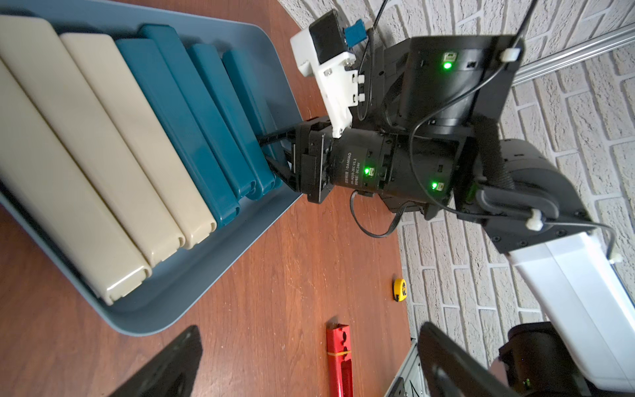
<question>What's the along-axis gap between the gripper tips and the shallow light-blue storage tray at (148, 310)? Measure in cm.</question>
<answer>About 4.7 cm along the axis.</answer>
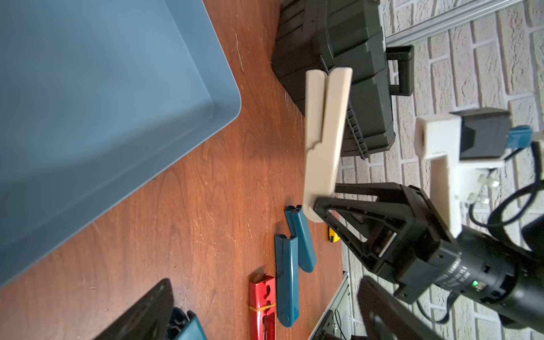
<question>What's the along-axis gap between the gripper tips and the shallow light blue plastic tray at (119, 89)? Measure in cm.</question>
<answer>About 11.8 cm along the axis.</answer>
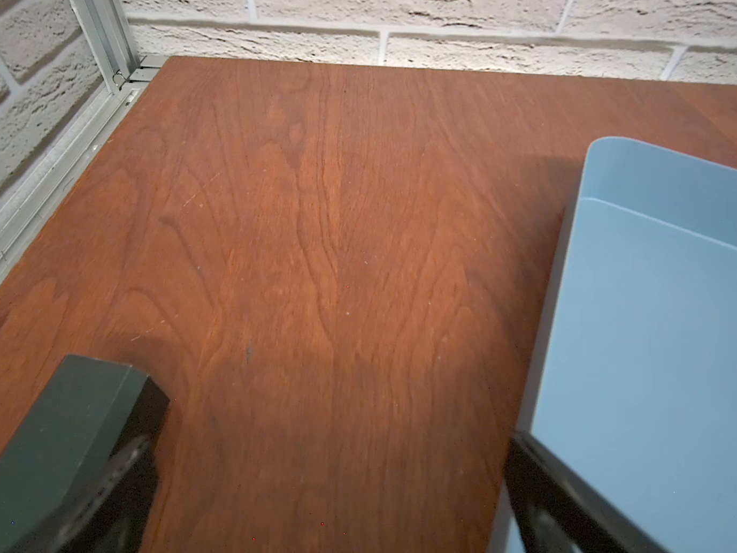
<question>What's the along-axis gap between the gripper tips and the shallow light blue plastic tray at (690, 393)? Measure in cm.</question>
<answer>About 5.7 cm along the axis.</answer>
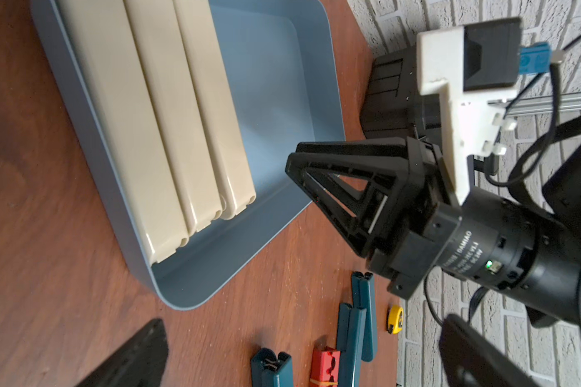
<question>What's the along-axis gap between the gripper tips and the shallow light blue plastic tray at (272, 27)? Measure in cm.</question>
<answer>About 27.1 cm along the axis.</answer>
